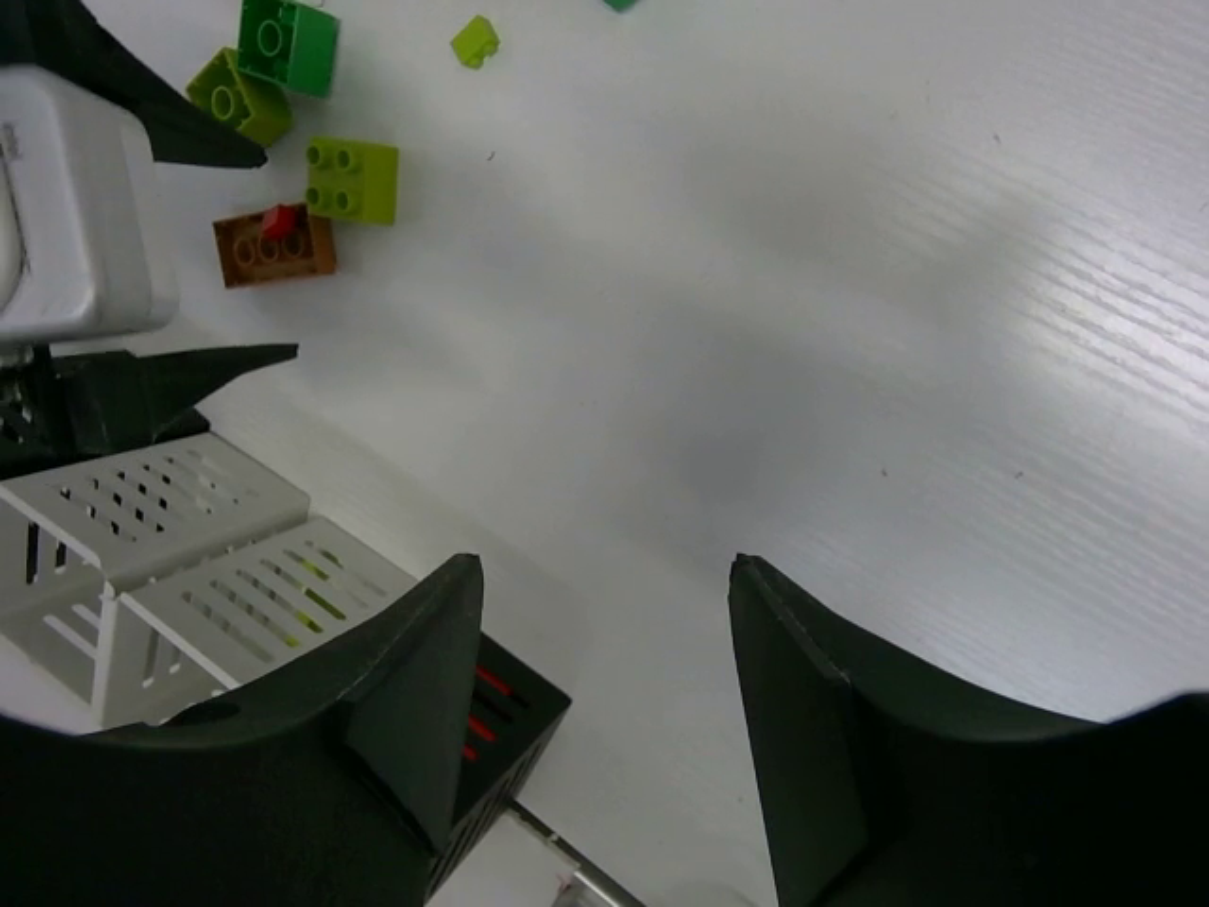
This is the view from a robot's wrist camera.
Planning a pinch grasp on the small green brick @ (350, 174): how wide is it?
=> 3.5 centimeters
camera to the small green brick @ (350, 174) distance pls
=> 29.8 centimeters
